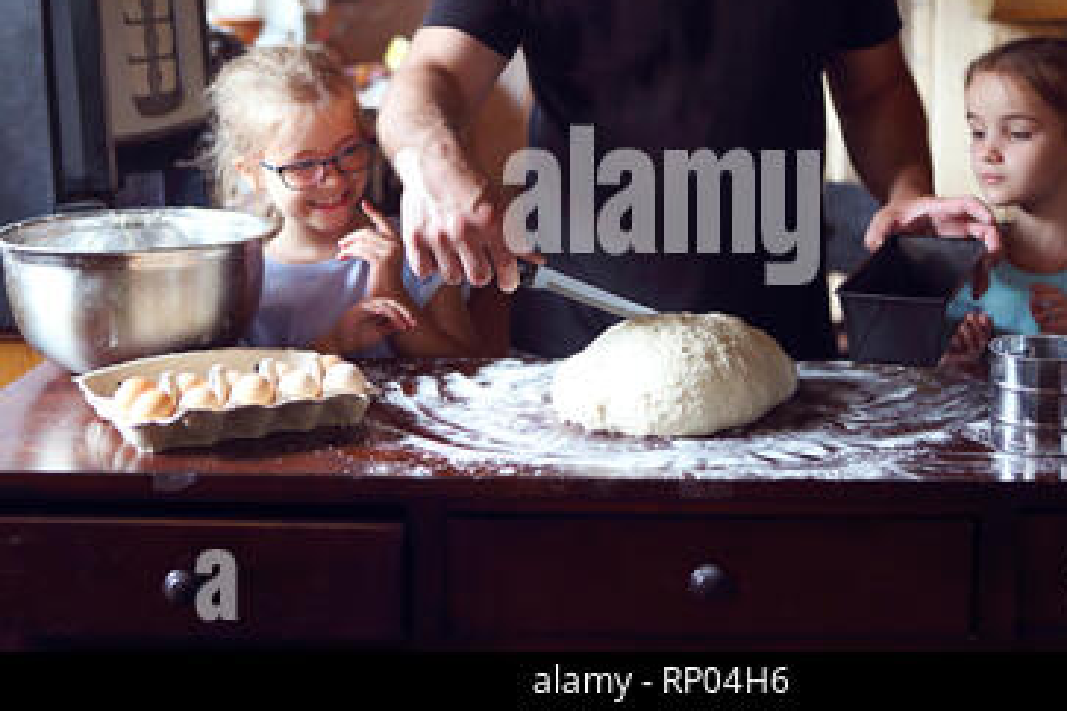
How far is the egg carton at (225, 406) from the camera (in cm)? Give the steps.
Opposite edges: (92, 410), (366, 376)
True size ≈ 26.8 cm
Size in pixels = √((366 - 92)² + (410 - 376)²) = 276 px
Focal length ≈ 1390 px
Distance = focal length · true size / size in pixels = 1390 · 26.8 / 276 = 135.0 cm
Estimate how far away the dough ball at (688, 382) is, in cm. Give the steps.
Opposite edges: (549, 386), (797, 384)
True size ≈ 25.2 cm
Size in pixels = √((797 - 549)² + (386 - 384)²) = 248 px
Distance = focal length · true size / size in pixels = 1390 · 25.2 / 248 = 141.2 cm
